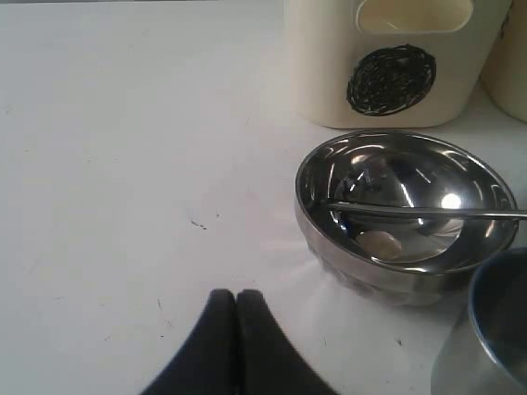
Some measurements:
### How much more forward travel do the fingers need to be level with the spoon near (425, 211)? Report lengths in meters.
0.137 m in the pointing direction.

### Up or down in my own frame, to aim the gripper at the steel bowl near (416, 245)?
It's down in the gripper's frame.

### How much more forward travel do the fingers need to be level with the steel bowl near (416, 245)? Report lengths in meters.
0.133 m in the pointing direction.

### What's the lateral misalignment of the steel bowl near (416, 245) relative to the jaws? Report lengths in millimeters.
Around 104 mm right.

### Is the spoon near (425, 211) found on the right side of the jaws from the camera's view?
yes

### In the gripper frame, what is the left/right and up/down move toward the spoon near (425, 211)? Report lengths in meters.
Shift 0.108 m right and 0.023 m down.

